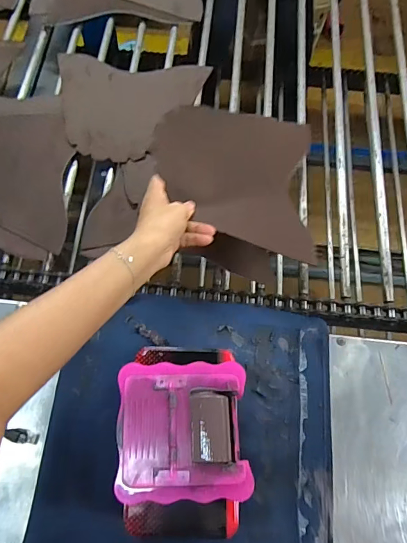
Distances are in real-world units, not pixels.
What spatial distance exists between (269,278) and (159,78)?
0.389m

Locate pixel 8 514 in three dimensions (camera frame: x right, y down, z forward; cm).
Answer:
(-20.2, 25.2, 37.8)

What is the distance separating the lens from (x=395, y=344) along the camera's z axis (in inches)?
19.21

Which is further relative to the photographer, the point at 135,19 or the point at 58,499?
the point at 135,19

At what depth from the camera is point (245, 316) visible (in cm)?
49.7

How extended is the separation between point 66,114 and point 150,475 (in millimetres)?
553

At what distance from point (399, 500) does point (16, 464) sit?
0.411 meters

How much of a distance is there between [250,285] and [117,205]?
0.721 feet

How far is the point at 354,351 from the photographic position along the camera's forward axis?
1.589ft

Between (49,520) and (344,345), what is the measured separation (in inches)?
15.07

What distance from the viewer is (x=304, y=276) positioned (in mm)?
542

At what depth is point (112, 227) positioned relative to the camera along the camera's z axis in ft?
1.808

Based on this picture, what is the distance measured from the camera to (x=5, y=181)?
563 mm

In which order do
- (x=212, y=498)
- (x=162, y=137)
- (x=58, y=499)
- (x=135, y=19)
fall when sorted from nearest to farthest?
(x=212, y=498) → (x=58, y=499) → (x=162, y=137) → (x=135, y=19)

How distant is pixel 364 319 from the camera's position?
519 mm

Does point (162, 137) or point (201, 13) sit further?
point (201, 13)

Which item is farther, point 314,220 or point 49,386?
point 314,220

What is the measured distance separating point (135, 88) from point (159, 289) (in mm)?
355

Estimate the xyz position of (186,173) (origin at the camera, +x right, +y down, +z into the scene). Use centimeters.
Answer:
(-2.3, -12.4, 51.6)

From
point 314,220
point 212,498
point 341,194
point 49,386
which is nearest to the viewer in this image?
point 212,498

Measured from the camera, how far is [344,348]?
0.483m

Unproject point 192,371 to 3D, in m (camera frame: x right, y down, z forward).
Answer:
(-0.010, 0.086, 0.329)

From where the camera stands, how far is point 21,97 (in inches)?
25.63
